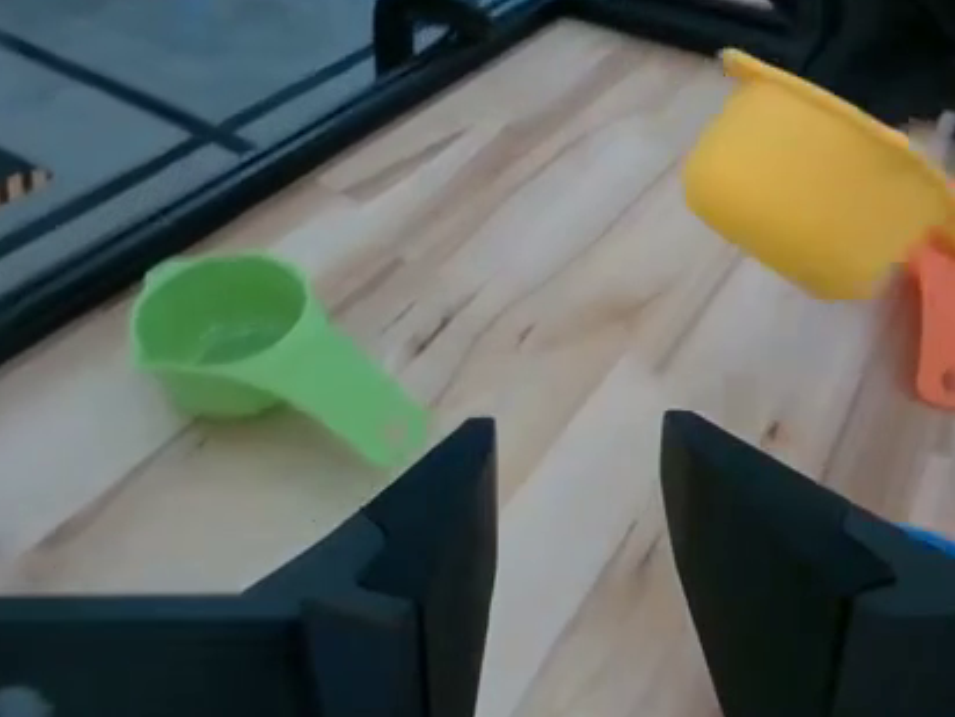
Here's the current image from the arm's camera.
Looking through the camera, the green cup at (235, 332) is about 13.6 inches away.
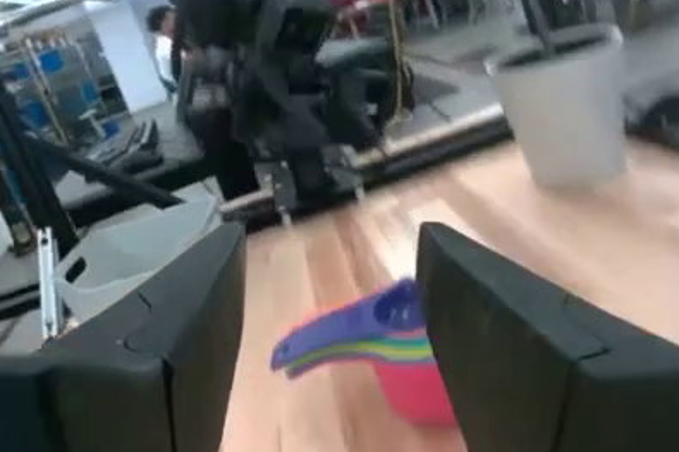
Looking through the camera, the cups at (387, 346) is about 13.5 inches away.
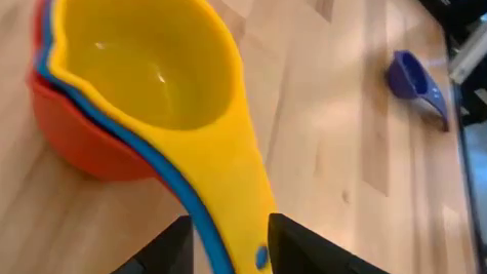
Looking through the camera, the stacked handles at (243, 230) is about 5.0 inches away.
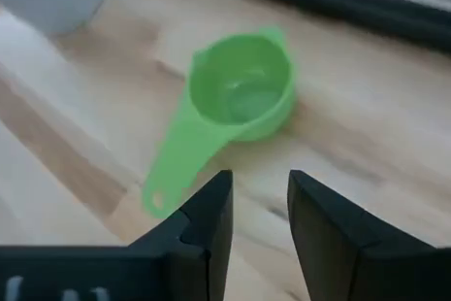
Looking through the camera, the green cup at (238, 90) is about 9.3 inches away.
